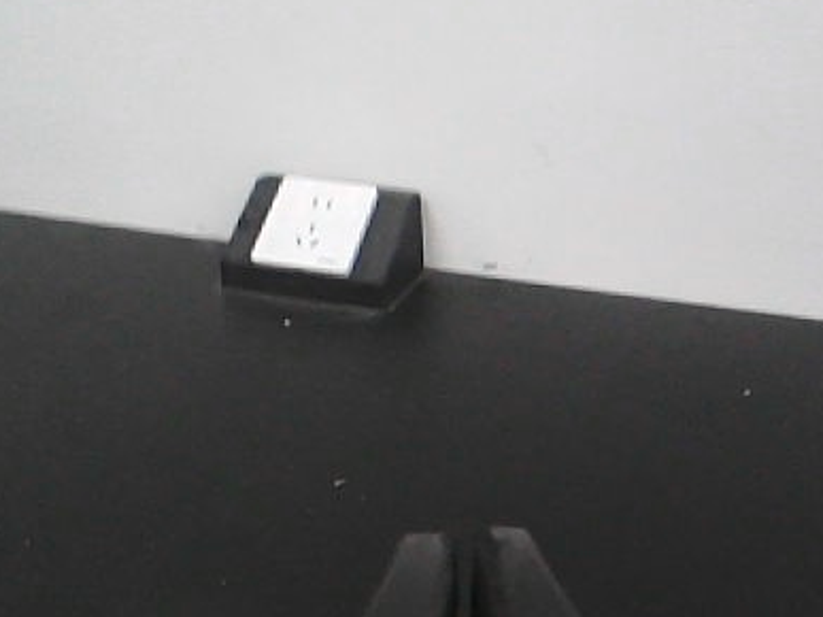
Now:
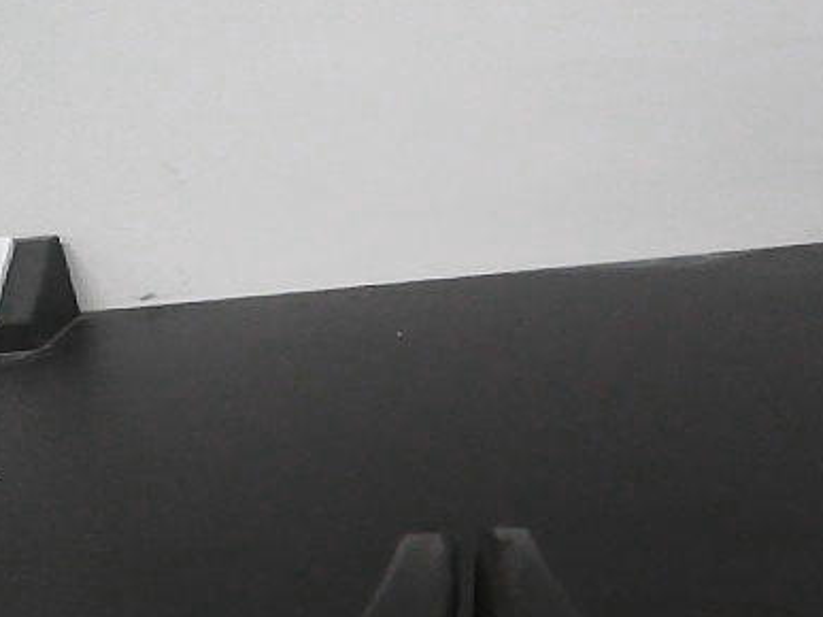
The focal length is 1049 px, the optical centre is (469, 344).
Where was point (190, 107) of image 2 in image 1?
[575, 92]
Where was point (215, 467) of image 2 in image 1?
[541, 528]
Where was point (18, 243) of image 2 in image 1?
[381, 194]
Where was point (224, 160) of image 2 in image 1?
[596, 150]
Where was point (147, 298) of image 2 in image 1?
[489, 268]
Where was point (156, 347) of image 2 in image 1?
[492, 338]
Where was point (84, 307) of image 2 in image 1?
[428, 264]
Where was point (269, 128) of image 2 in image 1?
[650, 127]
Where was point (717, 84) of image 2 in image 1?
out of view
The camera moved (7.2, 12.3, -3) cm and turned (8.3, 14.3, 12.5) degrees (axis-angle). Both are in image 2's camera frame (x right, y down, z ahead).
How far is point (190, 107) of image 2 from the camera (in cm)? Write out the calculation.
In image 1: (575, 92)
Lens distortion: small
Corrected for the turn = (575, 92) rotated by (-8.3, -14.3, -12.5) degrees = (274, 258)
Parallax in y = 258 − 107 = 151 px
Pixels from centre = 258 − 344 = -86 px
Depth = (focal length × move down − pixels from centre × move ahead) / parallax = (1049 × 12.3 − (-86) × (-3)) / 151 = (12902.7 − 258) / 151 = 12644.7 / 151 = 83.7 cm
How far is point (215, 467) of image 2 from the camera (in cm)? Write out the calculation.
In image 1: (541, 528)
Lens distortion: small
Corrected for the turn = (541, 528) rotated by (-8.3, -14.3, -12.5) degrees = (334, 700)
Parallax in y = 700 − 467 = 233 px
Pixels from centre = 700 − 344 = 356 px
Depth = (focal length × move down − pixels from centre × move ahead) / parallax = (1049 × 12.3 − 356 × (-3)) / 233 = (12902.7 − (-1068)) / 233 = 13970.7 / 233 = 60.0 cm
